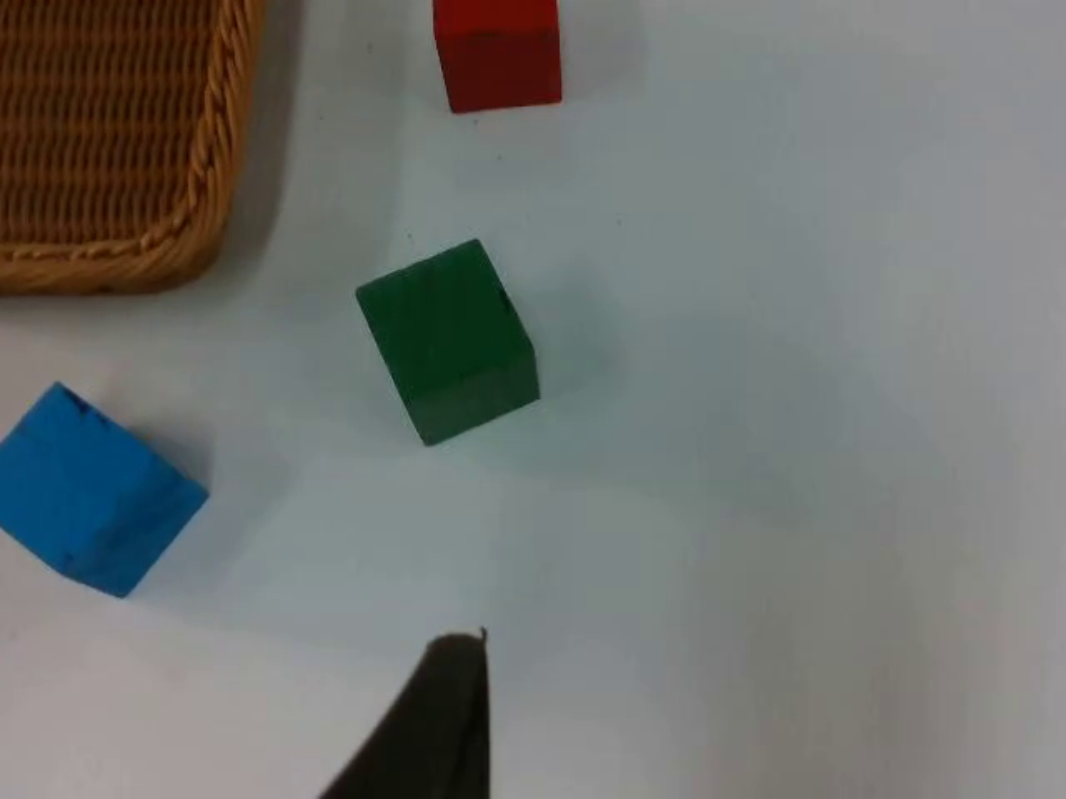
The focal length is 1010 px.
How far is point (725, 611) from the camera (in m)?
0.362
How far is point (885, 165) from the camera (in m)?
0.421
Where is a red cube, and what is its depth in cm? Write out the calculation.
Pixel: (497, 50)
Edge pixels: (438, 57), (561, 52)
Apparent span = √((561 − 438)² + (57 − 52)²) = 123 px
Actual span ≈ 4.9 cm
Depth = focal length × actual span ÷ apparent span = 1010 × 4.9 ÷ 123 = 40.2 cm
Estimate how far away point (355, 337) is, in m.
0.408
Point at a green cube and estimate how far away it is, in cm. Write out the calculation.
Pixel: (447, 342)
Edge pixels: (418, 262), (488, 422)
Apparent span = √((488 − 418)² + (422 − 262)²) = 175 px
Actual span ≈ 6.6 cm
Depth = focal length × actual span ÷ apparent span = 1010 × 6.6 ÷ 175 = 38.1 cm
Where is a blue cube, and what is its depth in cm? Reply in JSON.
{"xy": [89, 486], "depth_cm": 34.0}
